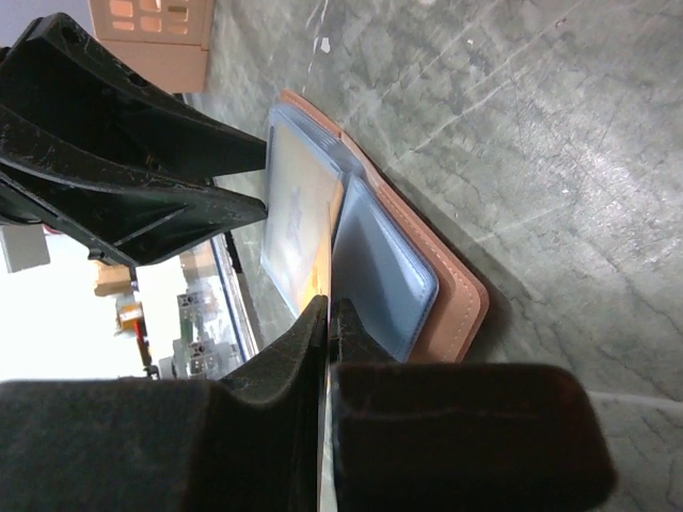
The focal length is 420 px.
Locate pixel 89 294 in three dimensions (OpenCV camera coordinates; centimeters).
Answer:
(-174.8, 28.2, 279.0)

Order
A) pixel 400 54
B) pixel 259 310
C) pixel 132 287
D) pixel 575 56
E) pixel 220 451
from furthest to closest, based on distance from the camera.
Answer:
pixel 132 287 → pixel 259 310 → pixel 400 54 → pixel 575 56 → pixel 220 451

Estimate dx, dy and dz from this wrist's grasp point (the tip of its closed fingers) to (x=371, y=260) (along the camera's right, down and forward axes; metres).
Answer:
(0.011, -0.014, -0.007)

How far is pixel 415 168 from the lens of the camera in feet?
0.45

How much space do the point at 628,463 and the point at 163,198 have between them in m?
0.20

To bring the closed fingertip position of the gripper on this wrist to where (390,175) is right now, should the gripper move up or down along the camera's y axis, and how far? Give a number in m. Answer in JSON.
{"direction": "up", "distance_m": 0.045}

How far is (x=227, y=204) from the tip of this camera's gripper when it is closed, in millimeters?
93

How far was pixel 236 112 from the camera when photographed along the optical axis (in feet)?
1.08

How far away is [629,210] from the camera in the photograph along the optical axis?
0.08 metres

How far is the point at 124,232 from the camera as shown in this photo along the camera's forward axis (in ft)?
0.71

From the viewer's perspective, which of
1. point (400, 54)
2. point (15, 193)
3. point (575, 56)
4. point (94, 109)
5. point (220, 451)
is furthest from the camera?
point (94, 109)

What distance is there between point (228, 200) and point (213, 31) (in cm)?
22.3

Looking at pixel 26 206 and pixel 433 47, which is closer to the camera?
pixel 433 47

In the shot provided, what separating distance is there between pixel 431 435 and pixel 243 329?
1.377 ft

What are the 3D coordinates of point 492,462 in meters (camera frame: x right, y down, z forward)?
(0.010, 0.015, 0.030)

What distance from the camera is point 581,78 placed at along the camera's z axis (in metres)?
0.08

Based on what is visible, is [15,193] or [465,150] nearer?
[465,150]

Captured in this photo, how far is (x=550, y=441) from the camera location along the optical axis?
1.21 inches

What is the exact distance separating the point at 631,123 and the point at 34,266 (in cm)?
126.1

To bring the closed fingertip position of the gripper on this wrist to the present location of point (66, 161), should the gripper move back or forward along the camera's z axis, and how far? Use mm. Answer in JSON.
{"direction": "forward", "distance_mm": 29}

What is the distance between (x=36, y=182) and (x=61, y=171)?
0.061ft

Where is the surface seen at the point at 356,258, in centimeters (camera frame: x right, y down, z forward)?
(0.3, 0.2, 15.1)

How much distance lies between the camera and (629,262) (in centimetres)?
8.2

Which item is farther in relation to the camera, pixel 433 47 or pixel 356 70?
pixel 356 70

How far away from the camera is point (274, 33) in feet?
0.75

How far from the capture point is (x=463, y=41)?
0.361 feet
